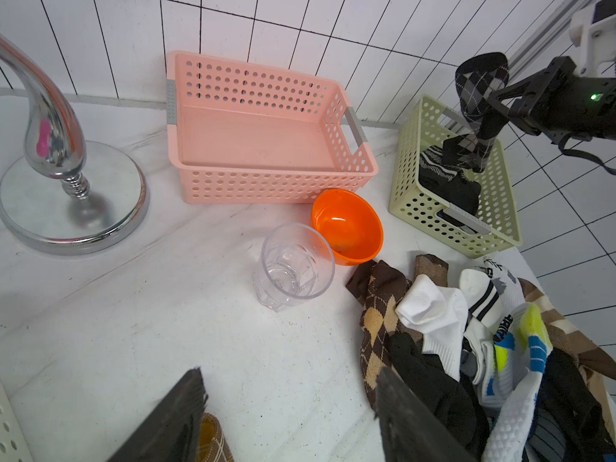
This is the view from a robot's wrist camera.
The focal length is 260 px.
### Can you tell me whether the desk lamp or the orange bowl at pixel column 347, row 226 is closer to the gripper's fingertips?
the desk lamp

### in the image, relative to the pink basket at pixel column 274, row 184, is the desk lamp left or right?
left

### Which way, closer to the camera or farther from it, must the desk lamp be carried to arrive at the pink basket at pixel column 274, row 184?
farther

